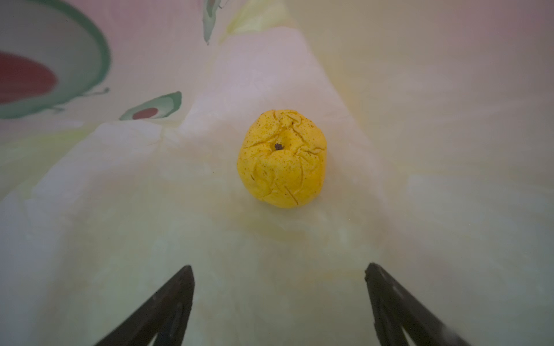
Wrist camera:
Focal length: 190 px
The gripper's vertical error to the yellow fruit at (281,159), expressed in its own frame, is 3cm up.
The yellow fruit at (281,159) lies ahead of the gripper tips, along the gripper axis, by 6cm.
